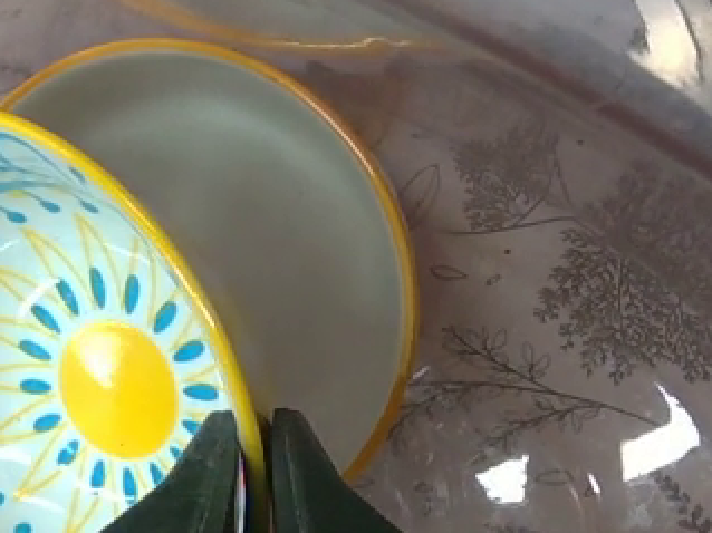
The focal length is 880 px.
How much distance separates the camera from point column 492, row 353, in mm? ~227 mm
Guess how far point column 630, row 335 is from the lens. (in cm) ~22.0 cm
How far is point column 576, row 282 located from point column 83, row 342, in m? ~0.120 m
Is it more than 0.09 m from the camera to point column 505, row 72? Yes
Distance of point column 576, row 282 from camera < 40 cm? Yes
